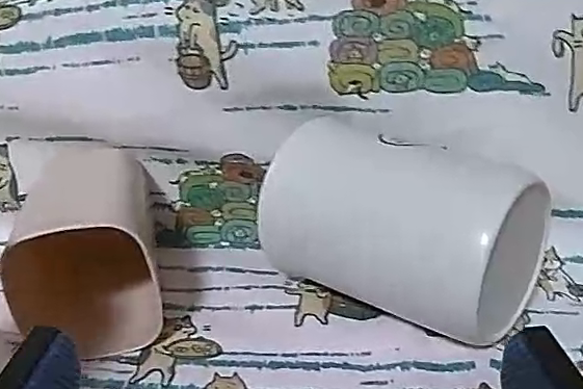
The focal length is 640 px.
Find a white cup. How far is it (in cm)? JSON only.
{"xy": [433, 236], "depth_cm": 24.2}
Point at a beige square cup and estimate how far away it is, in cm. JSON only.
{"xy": [75, 274], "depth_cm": 31.8}
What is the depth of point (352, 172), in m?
0.268
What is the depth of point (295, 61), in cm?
31.6
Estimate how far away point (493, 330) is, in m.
0.247
